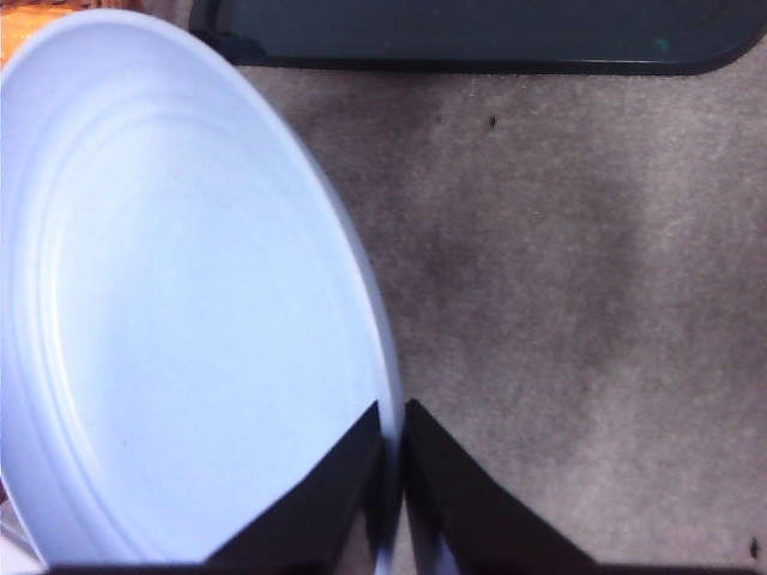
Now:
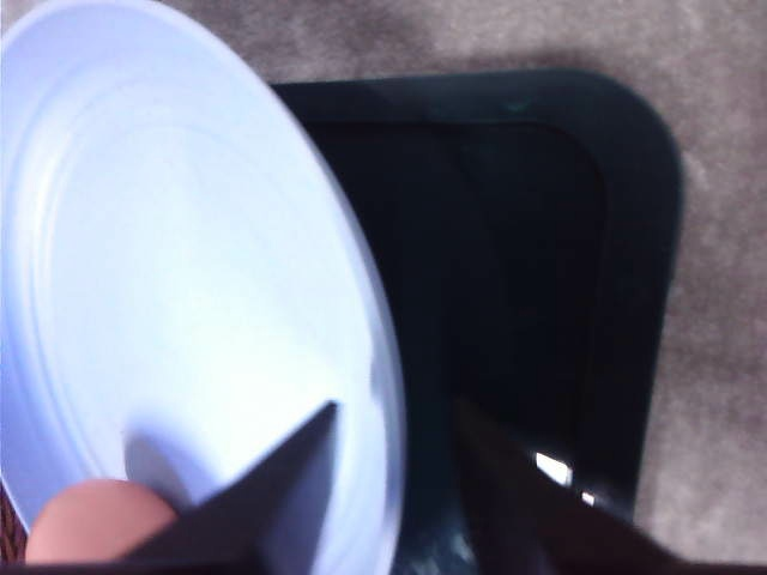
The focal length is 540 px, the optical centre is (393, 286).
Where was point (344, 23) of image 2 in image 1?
out of view
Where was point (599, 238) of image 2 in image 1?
out of view
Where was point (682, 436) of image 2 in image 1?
out of view
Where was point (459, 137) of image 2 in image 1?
out of view
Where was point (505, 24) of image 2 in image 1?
out of view
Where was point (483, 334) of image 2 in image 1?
out of view
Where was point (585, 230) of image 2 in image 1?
out of view
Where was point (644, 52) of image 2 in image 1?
out of view
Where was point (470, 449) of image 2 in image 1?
on the gripper
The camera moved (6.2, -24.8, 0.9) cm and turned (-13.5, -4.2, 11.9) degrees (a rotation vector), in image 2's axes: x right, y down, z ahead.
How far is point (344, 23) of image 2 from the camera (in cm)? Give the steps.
In image 1: out of view, so can't triangulate
Estimated depth ≈ 12.9 cm
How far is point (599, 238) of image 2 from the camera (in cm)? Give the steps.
In image 1: out of view, so can't triangulate
Estimated depth ≈ 10.5 cm
